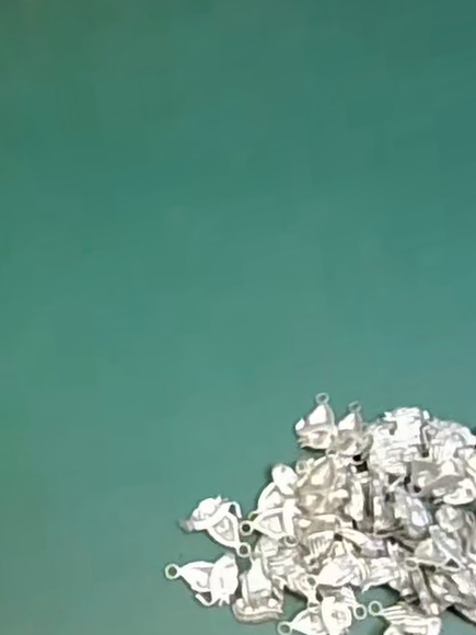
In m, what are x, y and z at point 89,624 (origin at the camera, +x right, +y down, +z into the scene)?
(-0.048, 0.099, 0.231)

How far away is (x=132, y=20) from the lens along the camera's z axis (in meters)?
0.361

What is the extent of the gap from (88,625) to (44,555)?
0.028 m

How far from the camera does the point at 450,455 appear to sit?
0.262m

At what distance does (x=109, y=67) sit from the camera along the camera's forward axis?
0.345 m

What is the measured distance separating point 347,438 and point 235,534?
0.051 meters

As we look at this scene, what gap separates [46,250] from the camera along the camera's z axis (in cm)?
30.3

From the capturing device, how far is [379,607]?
23.8cm

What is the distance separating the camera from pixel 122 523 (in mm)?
255

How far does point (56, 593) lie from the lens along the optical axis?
0.236m

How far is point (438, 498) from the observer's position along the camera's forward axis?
255mm

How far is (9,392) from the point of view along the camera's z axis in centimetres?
27.3

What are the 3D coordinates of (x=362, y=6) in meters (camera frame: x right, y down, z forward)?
(0.057, -0.142, 0.380)

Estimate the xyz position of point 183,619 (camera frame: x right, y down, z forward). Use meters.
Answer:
(-0.018, 0.099, 0.235)
